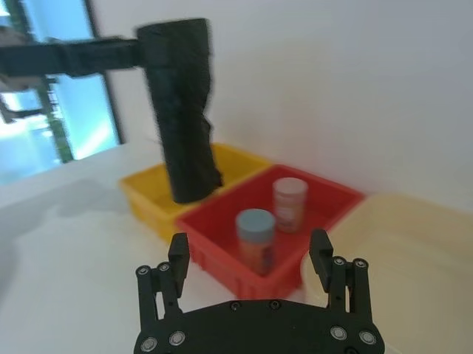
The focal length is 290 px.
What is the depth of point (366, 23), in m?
0.384
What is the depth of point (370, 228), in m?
0.449
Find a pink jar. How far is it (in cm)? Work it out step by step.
Position in the image: (290, 189)
Edges: (290, 178), (290, 232)
Size in pixels = 232 − 178 = 54 px
Real size ≈ 8.9 cm
Depth = focal length × real size ÷ size in pixels = 290 × 8.9 ÷ 54 = 47.8 cm
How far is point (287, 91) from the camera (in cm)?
50.7
